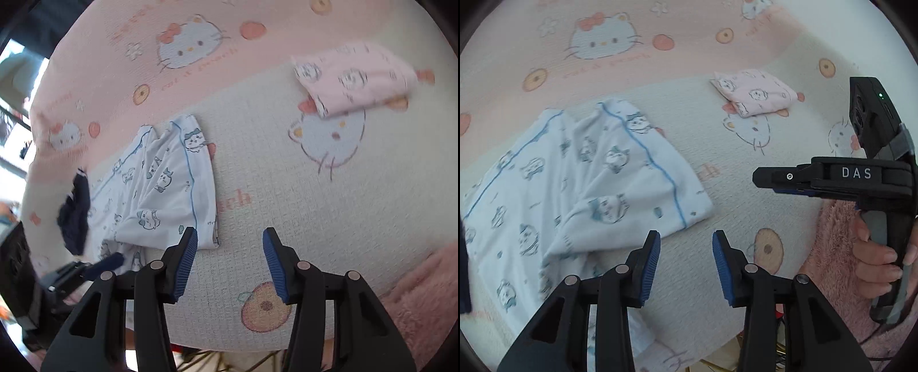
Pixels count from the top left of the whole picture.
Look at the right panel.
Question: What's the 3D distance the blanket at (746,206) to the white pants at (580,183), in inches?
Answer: Roughly 7.3 inches.

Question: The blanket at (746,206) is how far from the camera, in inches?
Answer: Roughly 7.7 inches.

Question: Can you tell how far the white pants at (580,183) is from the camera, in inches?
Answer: Roughly 6.3 inches.

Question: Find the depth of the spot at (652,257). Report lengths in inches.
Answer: Roughly 3.5 inches.

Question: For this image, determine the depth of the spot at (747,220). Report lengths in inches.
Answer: Roughly 7.4 inches.

